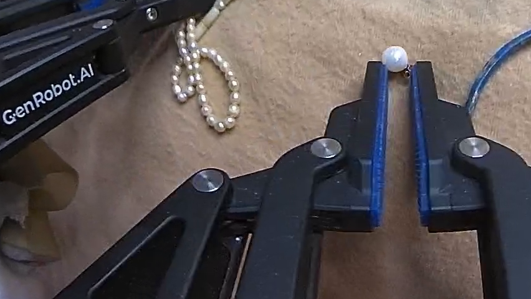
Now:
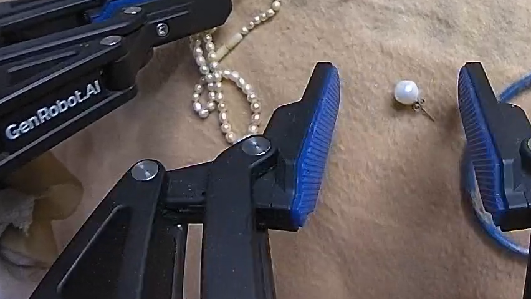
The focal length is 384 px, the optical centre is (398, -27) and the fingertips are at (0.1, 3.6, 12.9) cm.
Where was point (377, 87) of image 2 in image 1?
[362, 56]
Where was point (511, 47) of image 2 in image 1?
[502, 5]
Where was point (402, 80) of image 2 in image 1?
[389, 46]
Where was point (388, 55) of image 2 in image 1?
[371, 20]
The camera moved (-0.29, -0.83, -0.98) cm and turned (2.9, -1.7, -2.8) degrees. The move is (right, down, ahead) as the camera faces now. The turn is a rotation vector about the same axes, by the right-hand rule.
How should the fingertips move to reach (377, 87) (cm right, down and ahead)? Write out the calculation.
Same point in image 1: (362, 56)
Lens distortion: too large to triangulate
Depth: about 13.9 cm
Right of the camera = (x - centre x) * depth / focal length = (377 - 398) * 13.9 / 384 = -0.8 cm
Down from the camera = (y - centre y) * depth / focal length = (87 - (-27)) * 13.9 / 384 = 4.1 cm
Offset = (right, down, depth) - fingertips = (-0.8, 4.1, 13.9) - (0.1, 3.6, 12.9) = (-0.9, 0.5, 1.0) cm
Between the fingers? maybe
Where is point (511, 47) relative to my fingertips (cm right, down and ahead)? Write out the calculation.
Same point in image 1: (502, 5)
Lens distortion: too large to triangulate
Depth: about 13.4 cm
Right of the camera: about 4.1 cm
Down from the camera: about 2.7 cm
Offset = (right, down, depth) - fingertips = (4.1, 2.7, 13.4) - (0.1, 3.6, 12.9) = (4.0, -0.9, 0.5) cm
Between the fingers? maybe
